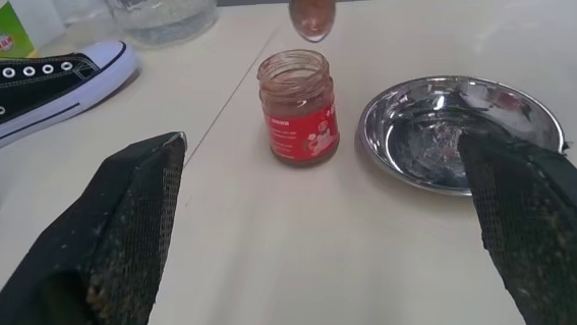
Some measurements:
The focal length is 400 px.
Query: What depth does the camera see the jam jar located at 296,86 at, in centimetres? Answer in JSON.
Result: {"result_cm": 27.8}
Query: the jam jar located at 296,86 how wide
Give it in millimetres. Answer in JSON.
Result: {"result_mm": 52}
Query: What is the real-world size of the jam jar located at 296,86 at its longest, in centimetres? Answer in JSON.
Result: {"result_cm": 8.8}
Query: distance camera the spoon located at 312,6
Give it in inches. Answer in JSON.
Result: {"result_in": 9.2}
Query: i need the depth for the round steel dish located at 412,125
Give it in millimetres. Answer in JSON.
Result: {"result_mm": 327}
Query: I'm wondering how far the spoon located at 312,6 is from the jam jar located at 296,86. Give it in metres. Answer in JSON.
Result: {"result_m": 0.063}
